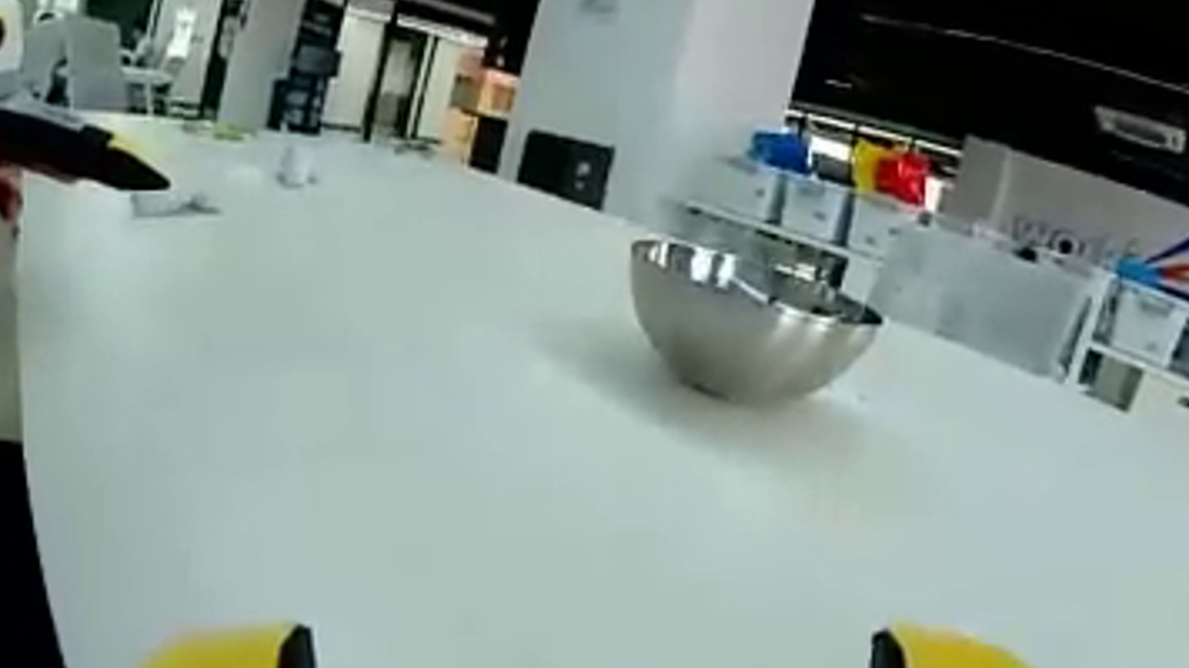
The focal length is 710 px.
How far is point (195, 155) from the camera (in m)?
1.06
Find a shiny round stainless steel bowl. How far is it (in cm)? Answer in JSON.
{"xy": [753, 332], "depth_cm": 45.0}
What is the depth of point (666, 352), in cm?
50.7
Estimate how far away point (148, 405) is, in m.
0.29
